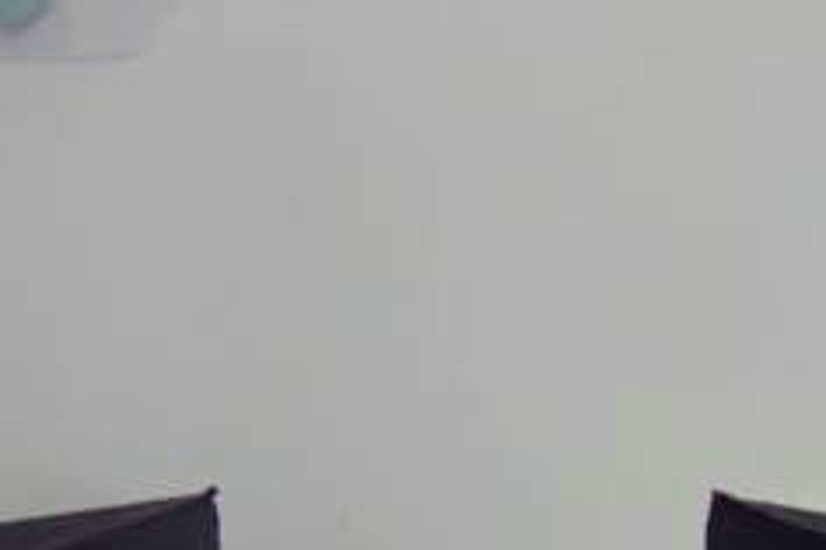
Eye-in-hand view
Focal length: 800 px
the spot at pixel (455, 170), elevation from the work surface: 0.000 m.
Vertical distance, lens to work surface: 0.236 m.
